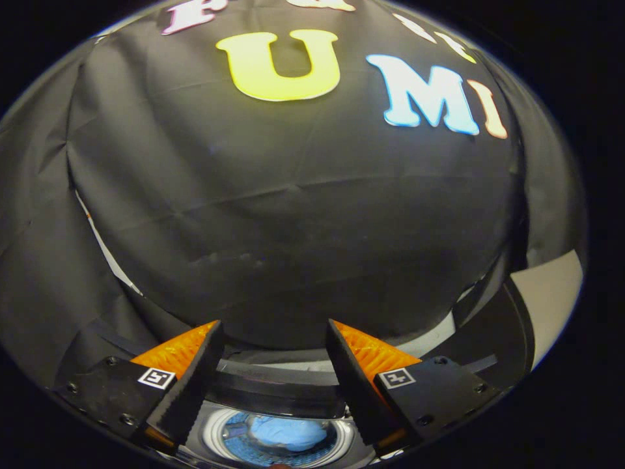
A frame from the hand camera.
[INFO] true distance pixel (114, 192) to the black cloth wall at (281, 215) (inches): 18.7
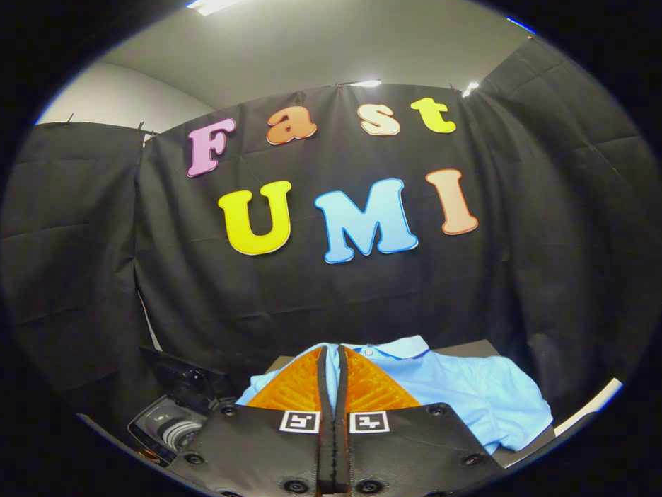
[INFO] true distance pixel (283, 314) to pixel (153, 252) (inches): 26.1
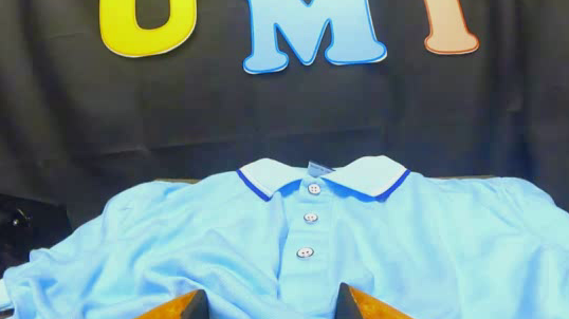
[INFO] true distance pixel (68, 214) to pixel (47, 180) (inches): 25.1
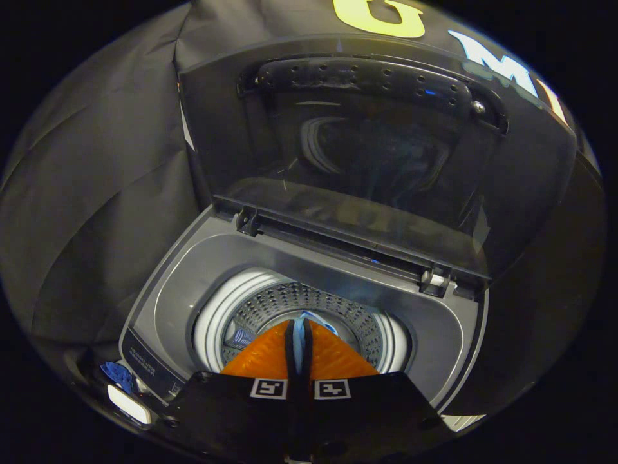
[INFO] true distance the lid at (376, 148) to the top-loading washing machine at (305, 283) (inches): 8.5
